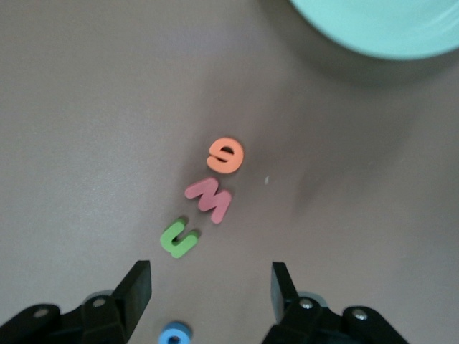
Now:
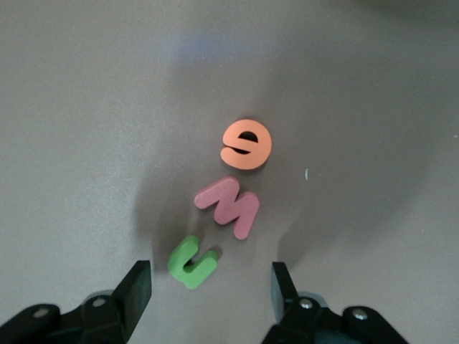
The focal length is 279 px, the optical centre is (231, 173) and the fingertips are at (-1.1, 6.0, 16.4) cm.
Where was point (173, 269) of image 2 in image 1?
[164, 242]
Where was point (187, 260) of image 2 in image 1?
[175, 236]
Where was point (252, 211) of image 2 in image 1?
[226, 203]
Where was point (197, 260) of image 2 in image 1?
[182, 236]
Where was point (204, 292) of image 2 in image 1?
[185, 261]
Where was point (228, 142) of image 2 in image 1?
[213, 153]
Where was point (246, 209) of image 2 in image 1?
[221, 201]
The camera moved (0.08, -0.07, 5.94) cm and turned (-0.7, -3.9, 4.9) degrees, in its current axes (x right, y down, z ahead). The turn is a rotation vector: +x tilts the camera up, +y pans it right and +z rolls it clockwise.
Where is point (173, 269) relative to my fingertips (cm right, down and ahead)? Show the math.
Same point in image 1: (164, 242)
Lens distortion: small
Without the rotation = (164, 242) rotated by (0.7, 3.9, -4.9) degrees = (190, 242)
Shift in y = 242 − 269 = -27 px
Pixels from centre = 242 − 173 = 69 px
Depth = (focal length × move down − pixels from centre × move ahead) ÷ shift = (279 × (-0.07) − 69 × 5.94) ÷ (-27) = (-19.53 − 409.86) ÷ (-27) = -429.39 ÷ (-27) = 15.9 cm
Right of the camera = (x − centre x) × depth ÷ focal length = (173 − 231) × 15.9 ÷ 279 = -3.3 cm
Down from the camera = (y − centre y) × depth ÷ focal length = (269 − 173) × 15.9 ÷ 279 = 5.5 cm
Offset = (right, down, depth) − fingertips = (-3.3, 5.5, 15.9) − (-1.1, 6.0, 16.4) = (-2.2, -0.5, -0.5) cm
If I closed now, would that point be between the fingertips? maybe
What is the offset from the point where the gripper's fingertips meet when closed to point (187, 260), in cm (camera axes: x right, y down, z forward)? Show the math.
Same point in image 1: (175, 236)
Lens distortion: small
Without the rotation = (175, 236) rotated by (0.7, 3.9, -4.9) degrees = (200, 235)
Shift in y = 235 − 260 = -25 px
Pixels from centre = 235 − 173 = 62 px
Depth = (focal length × move down − pixels from centre × move ahead) ÷ shift = (279 × (-0.07) − 62 × 5.94) ÷ (-25) = (-19.53 − 368.28) ÷ (-25) = -387.81 ÷ (-25) = 15.5 cm
Right of the camera = (x − centre x) × depth ÷ focal length = (187 − 231) × 15.5 ÷ 279 = -2.4 cm
Down from the camera = (y − centre y) × depth ÷ focal length = (260 − 173) × 15.5 ÷ 279 = 4.8 cm
Offset = (right, down, depth) − fingertips = (-2.4, 4.8, 15.5) − (-1.1, 6.0, 16.4) = (-1.3, -1.2, -0.9) cm
If I closed now, would that point be between the fingertips? maybe
